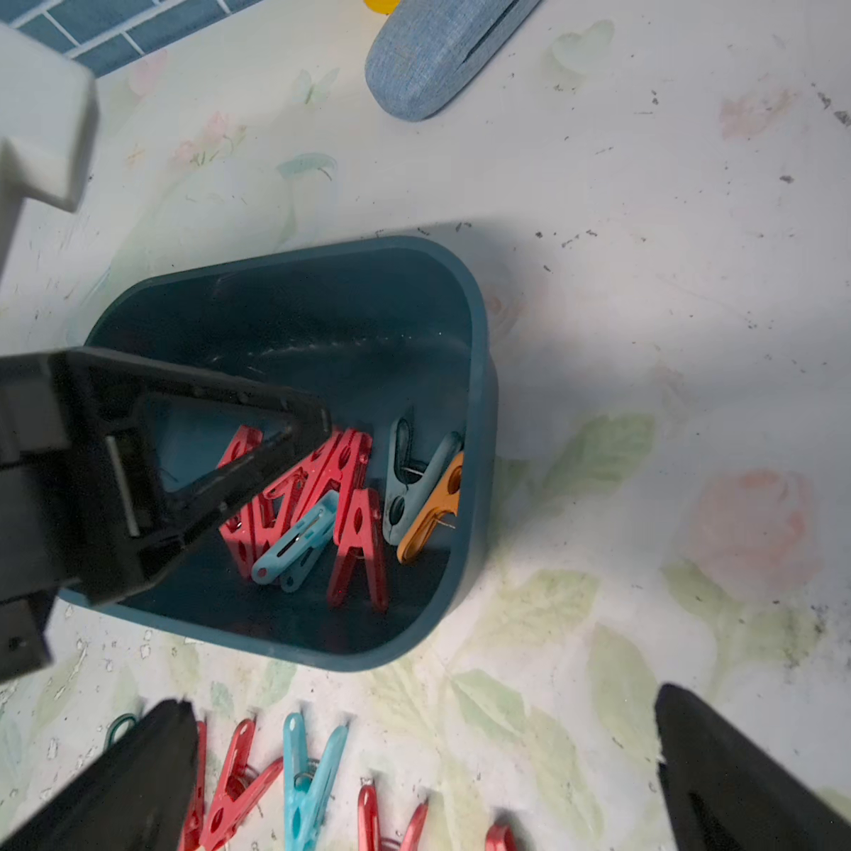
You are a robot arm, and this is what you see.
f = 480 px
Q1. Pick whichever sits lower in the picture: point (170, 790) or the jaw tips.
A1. Point (170, 790)

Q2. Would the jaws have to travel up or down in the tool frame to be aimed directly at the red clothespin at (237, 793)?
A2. Down

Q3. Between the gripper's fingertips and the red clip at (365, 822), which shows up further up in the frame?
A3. The gripper's fingertips

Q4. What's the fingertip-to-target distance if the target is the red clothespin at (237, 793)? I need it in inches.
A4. Roughly 8.1 in

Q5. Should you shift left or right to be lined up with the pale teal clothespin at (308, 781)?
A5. Left

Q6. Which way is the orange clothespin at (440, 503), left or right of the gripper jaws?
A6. Right

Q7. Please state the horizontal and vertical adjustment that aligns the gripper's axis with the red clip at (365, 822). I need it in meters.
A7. Left 0.021 m / down 0.146 m

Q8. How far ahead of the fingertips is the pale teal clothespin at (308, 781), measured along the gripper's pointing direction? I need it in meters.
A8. Roughly 0.074 m

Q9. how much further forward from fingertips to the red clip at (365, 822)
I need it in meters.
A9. Roughly 0.055 m

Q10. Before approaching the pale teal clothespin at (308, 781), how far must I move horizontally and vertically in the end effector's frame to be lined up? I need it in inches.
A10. Left 2.0 in / down 5.9 in

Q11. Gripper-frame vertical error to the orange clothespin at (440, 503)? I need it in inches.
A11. Down 1.5 in

